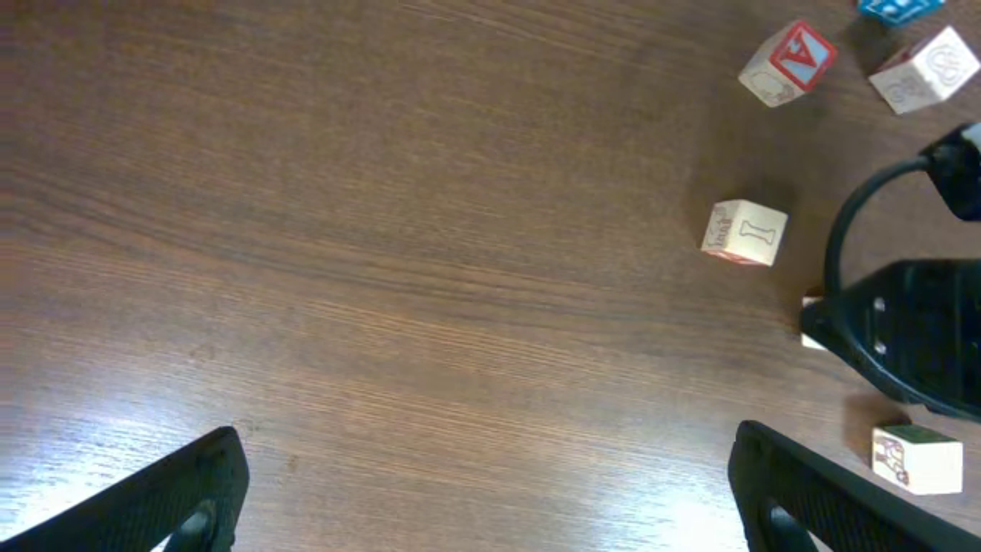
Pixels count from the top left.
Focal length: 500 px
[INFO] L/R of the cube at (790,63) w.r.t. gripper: right
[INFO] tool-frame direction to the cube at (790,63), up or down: up
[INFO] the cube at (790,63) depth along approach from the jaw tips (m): 0.23
